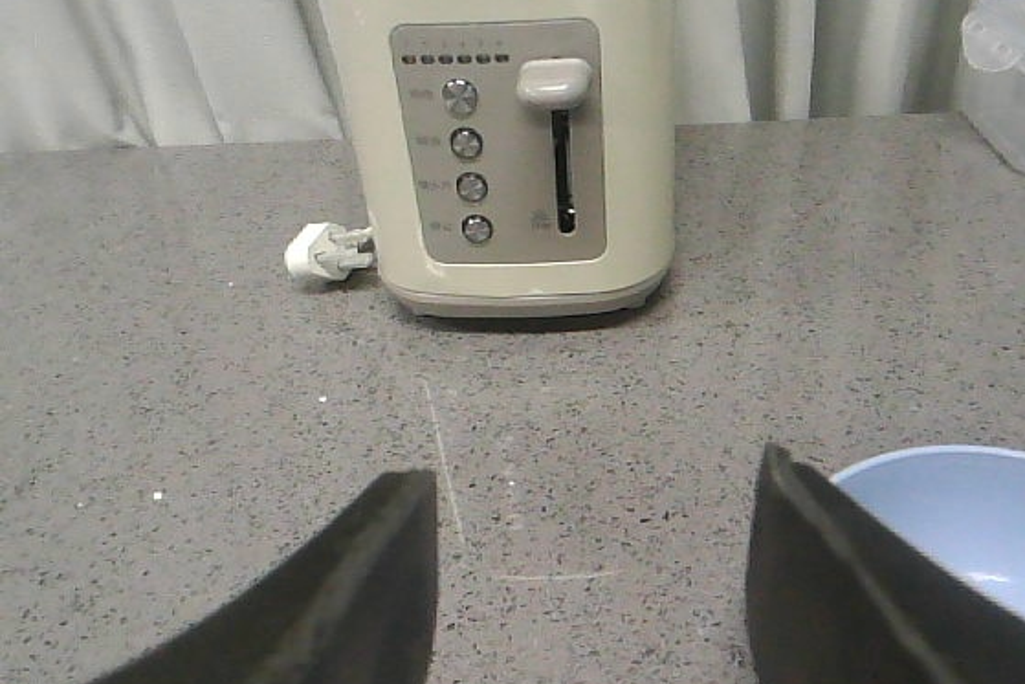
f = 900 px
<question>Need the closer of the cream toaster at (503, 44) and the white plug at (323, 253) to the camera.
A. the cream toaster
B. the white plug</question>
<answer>A</answer>
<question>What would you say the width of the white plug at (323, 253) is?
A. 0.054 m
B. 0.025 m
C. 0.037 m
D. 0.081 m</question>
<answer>C</answer>
